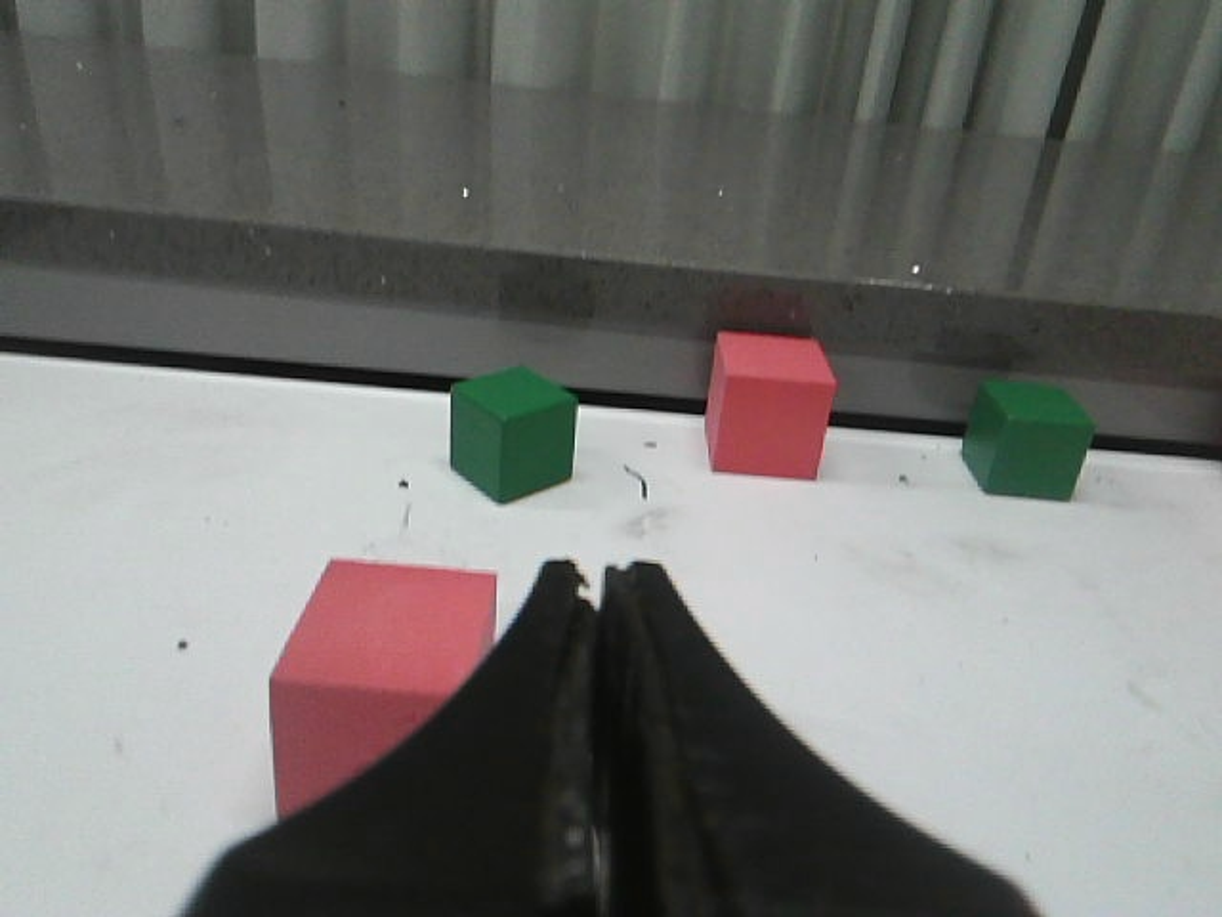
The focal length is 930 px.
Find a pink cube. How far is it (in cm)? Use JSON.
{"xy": [774, 383], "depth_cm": 49.6}
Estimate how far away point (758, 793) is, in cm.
6.7
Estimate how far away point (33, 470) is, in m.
0.463
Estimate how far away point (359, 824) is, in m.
0.061
